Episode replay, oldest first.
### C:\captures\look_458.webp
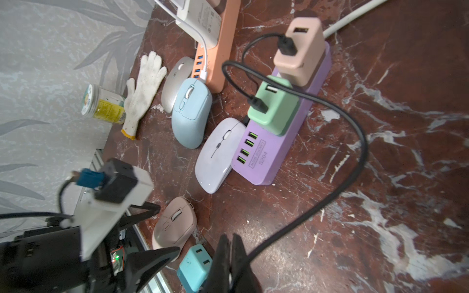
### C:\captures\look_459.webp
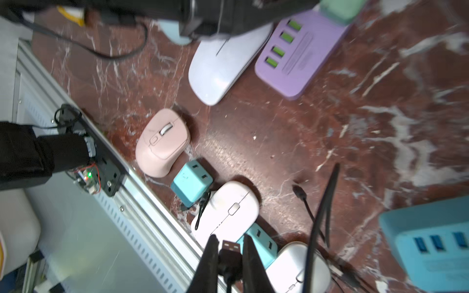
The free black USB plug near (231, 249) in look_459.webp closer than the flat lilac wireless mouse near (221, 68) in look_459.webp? yes
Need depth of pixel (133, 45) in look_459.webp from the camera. 25.3 cm
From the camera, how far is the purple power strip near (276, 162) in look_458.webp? 18.8 cm
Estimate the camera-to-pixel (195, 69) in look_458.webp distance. 28.0 cm
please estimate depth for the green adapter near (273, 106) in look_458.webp 14.0 cm
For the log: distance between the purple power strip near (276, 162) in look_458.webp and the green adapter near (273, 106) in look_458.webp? 7.0 cm
